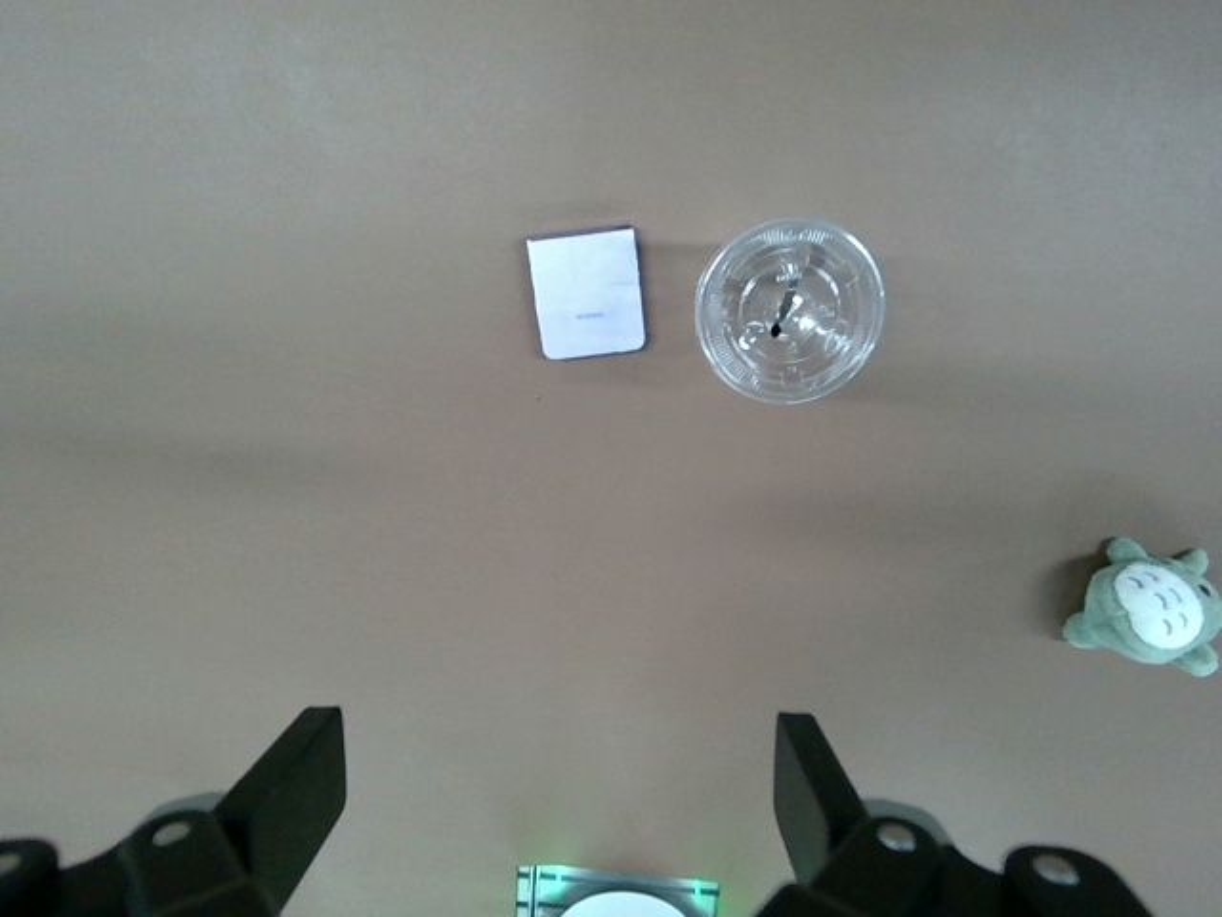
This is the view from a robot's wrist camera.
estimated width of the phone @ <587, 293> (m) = 0.08
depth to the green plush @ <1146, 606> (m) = 0.53
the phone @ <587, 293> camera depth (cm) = 52
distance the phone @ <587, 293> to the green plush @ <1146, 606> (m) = 0.46
